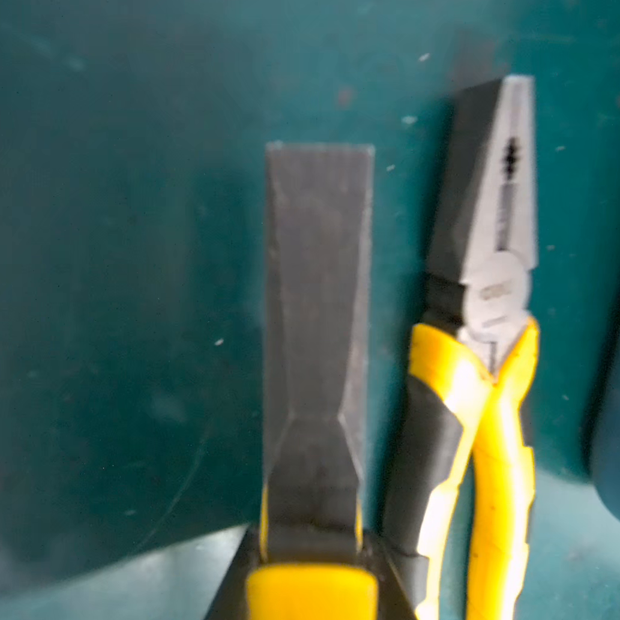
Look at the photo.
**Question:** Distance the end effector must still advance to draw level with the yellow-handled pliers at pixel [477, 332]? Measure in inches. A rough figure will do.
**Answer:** 1 inch or so.

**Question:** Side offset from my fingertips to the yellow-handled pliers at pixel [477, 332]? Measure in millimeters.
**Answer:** Around 39 millimeters to the right.

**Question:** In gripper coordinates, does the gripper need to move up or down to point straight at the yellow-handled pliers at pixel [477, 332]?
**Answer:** You'd move up.

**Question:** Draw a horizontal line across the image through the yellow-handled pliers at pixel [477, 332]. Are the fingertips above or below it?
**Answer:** In the image, the fingertips are below the yellow-handled pliers at pixel [477, 332].

